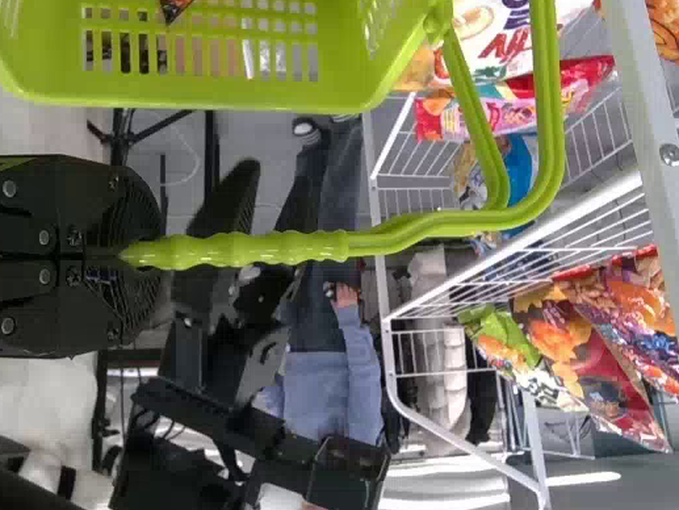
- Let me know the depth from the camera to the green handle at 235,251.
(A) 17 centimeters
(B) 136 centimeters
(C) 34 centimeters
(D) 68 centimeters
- (A) 17 centimeters
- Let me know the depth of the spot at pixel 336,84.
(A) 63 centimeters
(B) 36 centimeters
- (B) 36 centimeters
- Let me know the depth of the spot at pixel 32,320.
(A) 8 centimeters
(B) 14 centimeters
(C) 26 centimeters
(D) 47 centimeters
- (B) 14 centimeters
